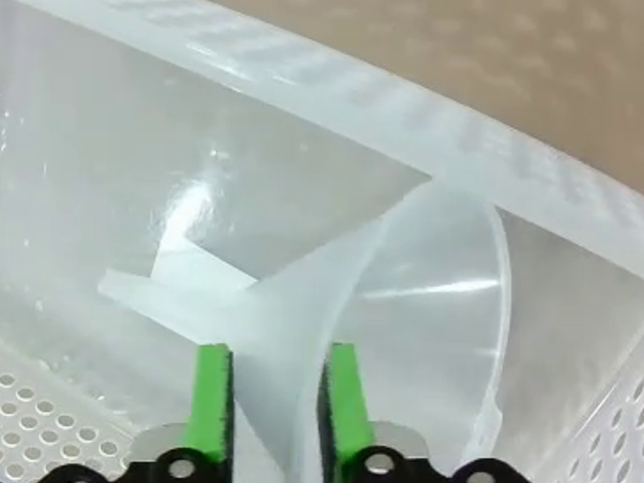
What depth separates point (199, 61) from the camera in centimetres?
11.0

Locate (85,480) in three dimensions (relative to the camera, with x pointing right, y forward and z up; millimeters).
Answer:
(-38, 95, -40)

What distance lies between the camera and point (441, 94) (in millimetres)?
173

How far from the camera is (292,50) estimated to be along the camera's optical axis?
14.6cm

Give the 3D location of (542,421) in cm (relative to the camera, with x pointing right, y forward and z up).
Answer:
(7.6, 20.3, -6.1)

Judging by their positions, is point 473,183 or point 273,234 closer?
point 473,183

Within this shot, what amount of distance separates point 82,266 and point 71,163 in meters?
0.04

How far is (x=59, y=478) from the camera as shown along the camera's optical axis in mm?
94

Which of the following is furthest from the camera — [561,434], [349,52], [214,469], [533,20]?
[561,434]

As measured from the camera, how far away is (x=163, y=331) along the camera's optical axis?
245 mm

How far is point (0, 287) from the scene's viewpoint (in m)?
0.27

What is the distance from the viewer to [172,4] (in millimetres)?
150

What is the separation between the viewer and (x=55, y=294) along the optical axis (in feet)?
0.85

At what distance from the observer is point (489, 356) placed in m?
0.19

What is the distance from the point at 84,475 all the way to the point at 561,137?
0.474 feet

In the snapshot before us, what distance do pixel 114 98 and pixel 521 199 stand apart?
0.15 m

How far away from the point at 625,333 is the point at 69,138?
0.670ft

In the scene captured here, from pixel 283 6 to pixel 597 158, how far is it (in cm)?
9.9

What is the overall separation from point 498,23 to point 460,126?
1.72 inches

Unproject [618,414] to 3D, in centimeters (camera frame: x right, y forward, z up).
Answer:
(9.3, 17.9, -5.3)

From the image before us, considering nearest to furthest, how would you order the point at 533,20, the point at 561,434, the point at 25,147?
the point at 533,20 → the point at 561,434 → the point at 25,147

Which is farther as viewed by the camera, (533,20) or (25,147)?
(25,147)

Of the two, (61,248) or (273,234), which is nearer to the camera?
(273,234)
